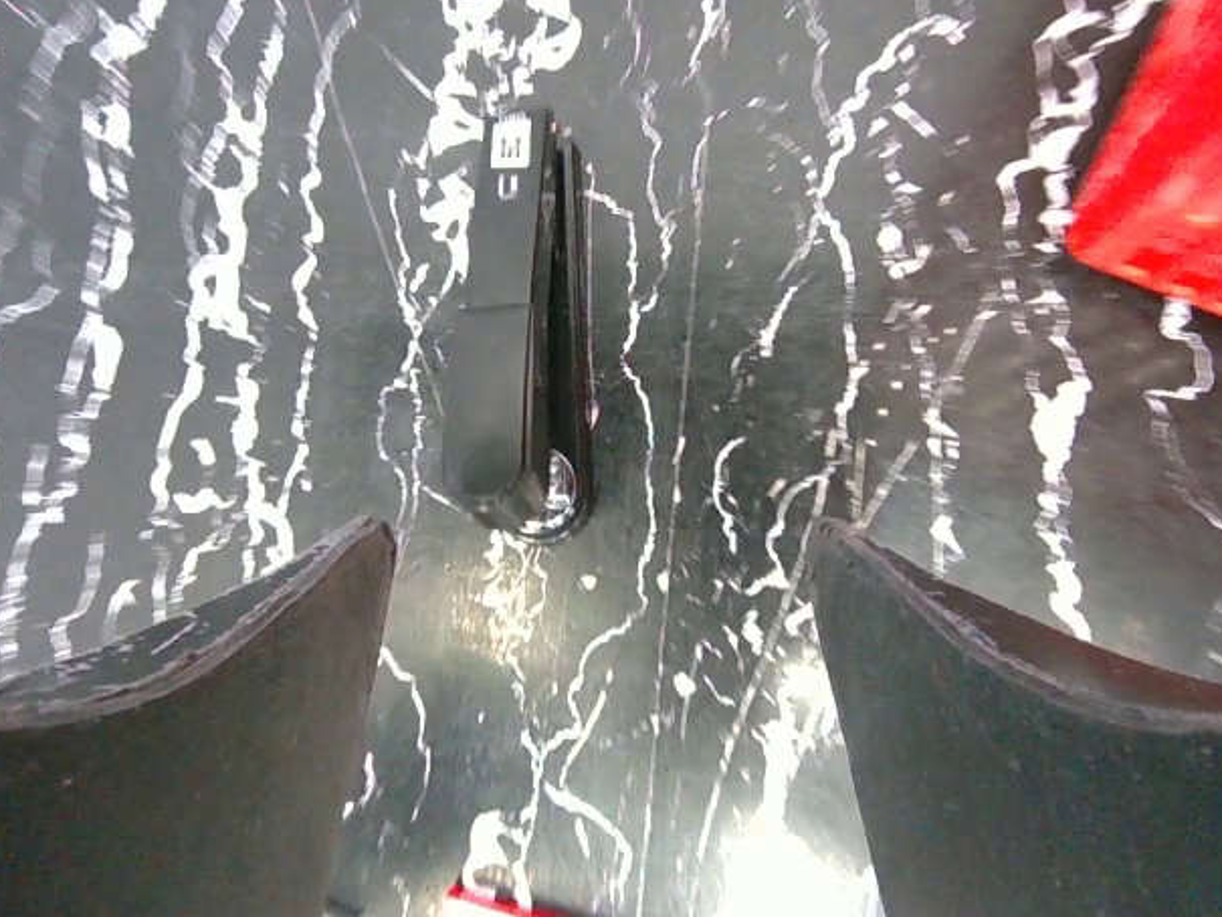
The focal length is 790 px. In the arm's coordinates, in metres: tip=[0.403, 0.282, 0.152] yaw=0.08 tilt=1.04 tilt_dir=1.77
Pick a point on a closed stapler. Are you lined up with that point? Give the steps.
Closed stapler: at (520, 332)
Going straight down, the gripper lands at: (687, 555)
Error right in the picture ~ -0.041 m
Error up in the picture ~ 0.065 m
Picture right, in the arm's axes = (cos(yaw), sin(yaw)) = (cos(0.08), sin(0.08)) = (0.997, 0.080)
Picture up, in the arm's axes = (-sin(yaw), cos(yaw)) = (-0.080, 0.997)
Move = error right * picture right + error up * picture up = -0.041 * (0.997, 0.080) + 0.065 * (-0.080, 0.997) = (-0.046, 0.062) m
Goal = tip + move = (0.403, 0.282) + (-0.046, 0.062) = (0.357, 0.344) m
Length of the move = sqrt((-0.046)**2 + 0.062**2) = 0.077 m
Lined up (within 0.02 m)? 0.077 >= 0.02, so no
